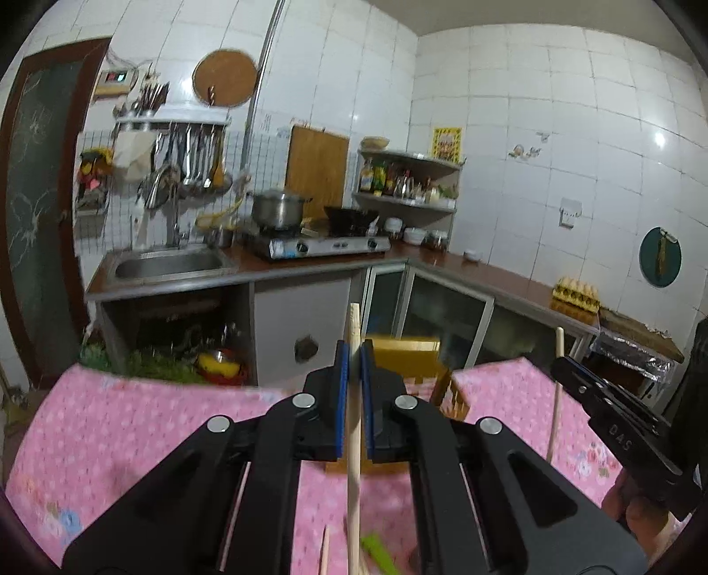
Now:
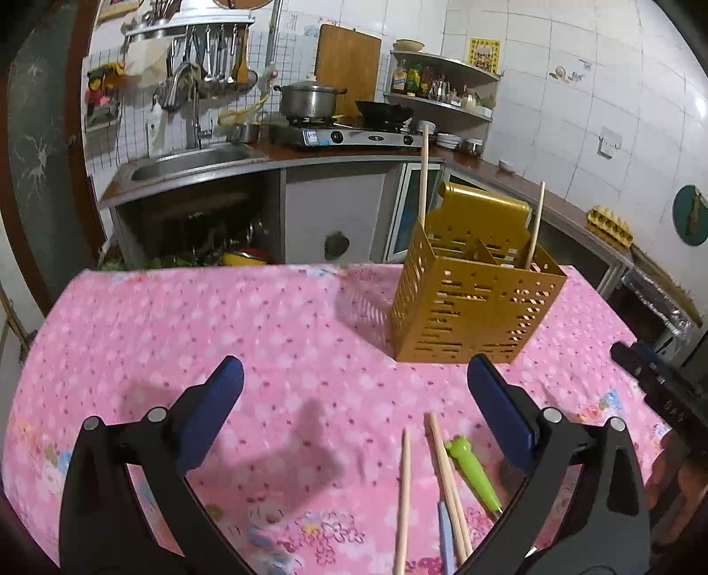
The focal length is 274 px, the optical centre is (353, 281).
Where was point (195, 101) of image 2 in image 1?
[174, 202]
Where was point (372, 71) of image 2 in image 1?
[340, 172]
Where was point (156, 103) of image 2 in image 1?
[140, 197]
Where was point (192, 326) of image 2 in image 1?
[166, 435]
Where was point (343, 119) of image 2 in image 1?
[311, 224]
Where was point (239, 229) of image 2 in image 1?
[214, 327]
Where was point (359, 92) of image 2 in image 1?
[328, 193]
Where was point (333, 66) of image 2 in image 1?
[303, 168]
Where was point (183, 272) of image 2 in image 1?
[159, 388]
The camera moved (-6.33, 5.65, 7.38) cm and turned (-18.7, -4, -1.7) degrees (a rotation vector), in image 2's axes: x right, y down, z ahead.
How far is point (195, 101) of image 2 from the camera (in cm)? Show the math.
Same point in image 1: (174, 202)
Lens distortion: too large to triangulate
Depth ≈ 80.2 cm
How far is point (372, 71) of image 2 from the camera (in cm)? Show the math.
Same point in image 1: (340, 172)
Lens distortion: too large to triangulate
Depth ≈ 130.4 cm
